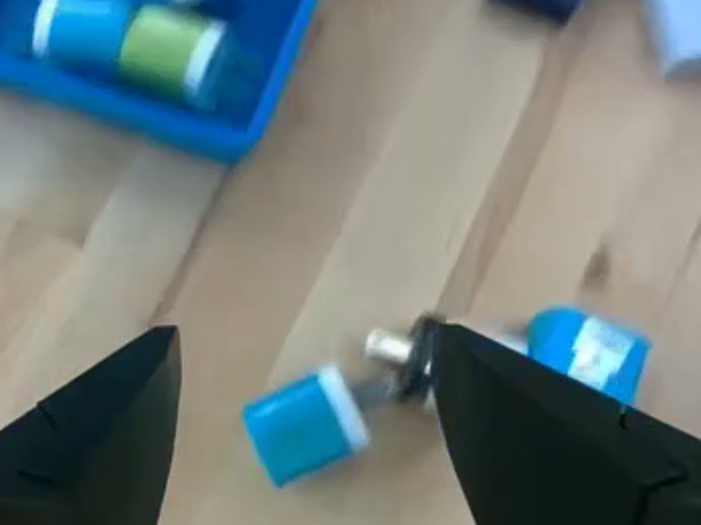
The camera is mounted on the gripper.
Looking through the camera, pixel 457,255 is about 252 mm away.
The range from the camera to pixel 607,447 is 70 mm.
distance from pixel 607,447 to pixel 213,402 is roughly 183 mm
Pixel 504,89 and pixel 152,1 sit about 148 mm from each other.
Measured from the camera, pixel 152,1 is 261 mm away.
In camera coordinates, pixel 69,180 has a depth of 246 mm.
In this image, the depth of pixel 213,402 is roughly 234 mm.
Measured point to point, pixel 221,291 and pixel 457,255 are 89 mm apart.
